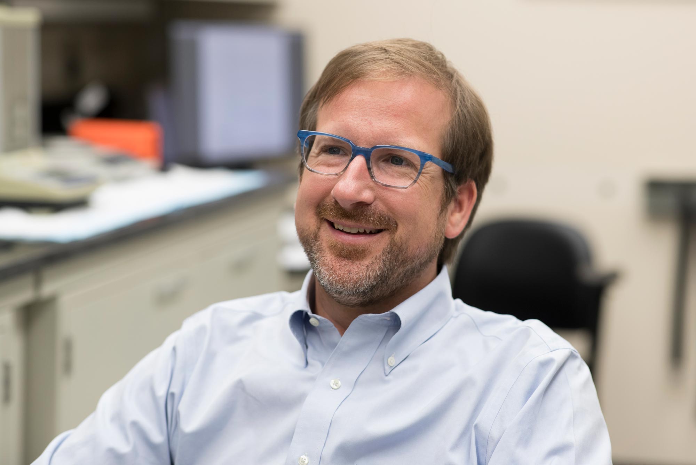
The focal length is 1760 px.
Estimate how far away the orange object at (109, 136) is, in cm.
280.9
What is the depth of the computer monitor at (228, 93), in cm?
292.4
